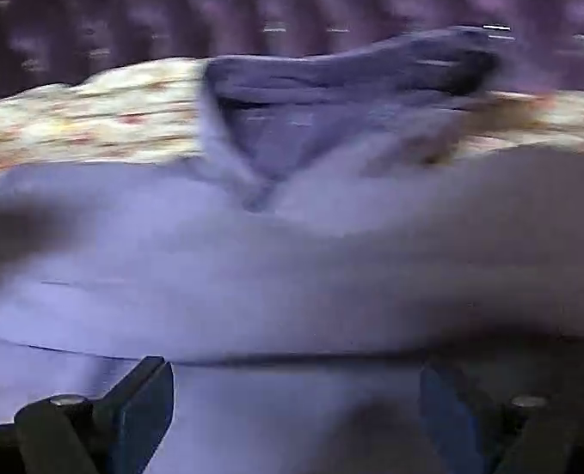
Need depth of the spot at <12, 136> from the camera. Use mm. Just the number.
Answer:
621
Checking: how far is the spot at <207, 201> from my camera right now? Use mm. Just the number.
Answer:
369
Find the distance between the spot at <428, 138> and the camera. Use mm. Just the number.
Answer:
399
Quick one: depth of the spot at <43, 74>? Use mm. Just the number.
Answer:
901
